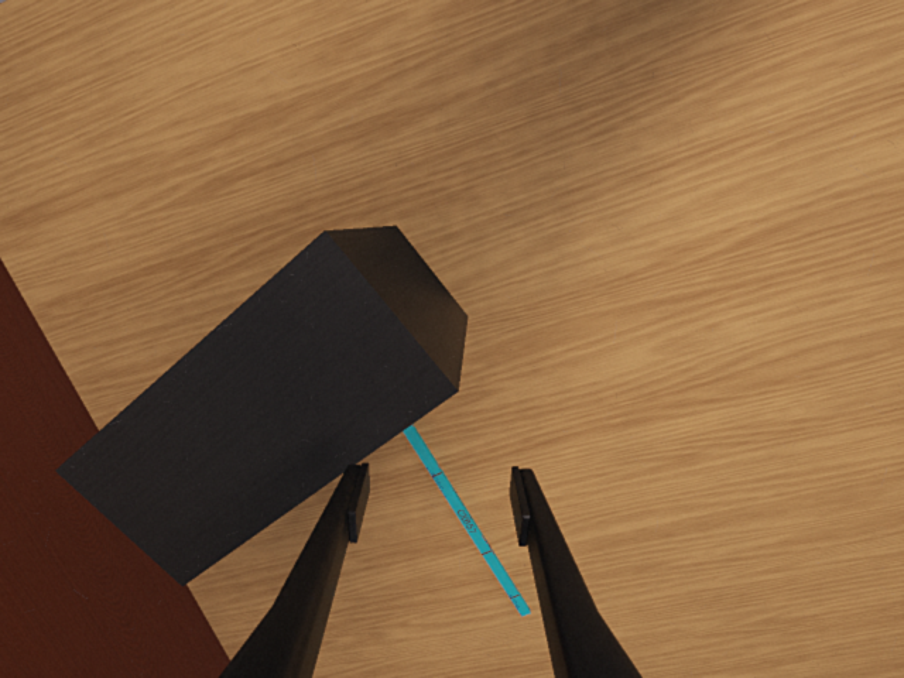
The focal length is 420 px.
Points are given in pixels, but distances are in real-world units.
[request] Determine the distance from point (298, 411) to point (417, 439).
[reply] about 15.7 cm
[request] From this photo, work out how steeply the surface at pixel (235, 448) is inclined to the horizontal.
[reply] about 0°
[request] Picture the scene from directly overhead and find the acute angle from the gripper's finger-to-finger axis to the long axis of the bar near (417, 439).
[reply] about 59°
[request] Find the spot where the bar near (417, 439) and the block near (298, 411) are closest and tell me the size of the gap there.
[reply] about 2.6 cm
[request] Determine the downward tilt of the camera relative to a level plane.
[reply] about 74°
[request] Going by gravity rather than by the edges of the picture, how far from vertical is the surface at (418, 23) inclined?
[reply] about 90°
